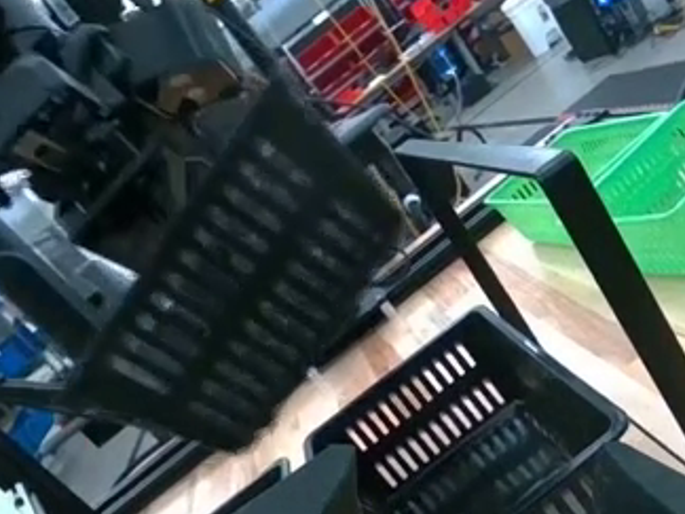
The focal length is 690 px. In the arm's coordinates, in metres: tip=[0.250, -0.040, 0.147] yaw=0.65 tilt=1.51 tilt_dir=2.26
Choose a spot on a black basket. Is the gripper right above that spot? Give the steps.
Black basket: at (478, 430)
Spot straight below the gripper: below the picture
Gap right in the picture ≈ -0.053 m
Gap up in the picture ≈ 0.233 m
Picture right, in the arm's axes = (cos(yaw), sin(yaw)) = (cos(0.65), sin(0.65)) = (0.796, 0.605)
Picture up, in the arm's axes = (-sin(yaw), cos(yaw)) = (-0.605, 0.796)
Move = gap right × picture right + gap up × picture up = -0.053 × (0.796, 0.605) + 0.233 × (-0.605, 0.796) = (-0.183, 0.153) m
Goal = tip + move = (0.250, -0.040) + (-0.183, 0.153) = (0.067, 0.113) m
Length of the move = √((-0.183)² + 0.153²) = 0.239 m
Lined up (within 0.02 m)? 0.239 ≥ 0.02, so no
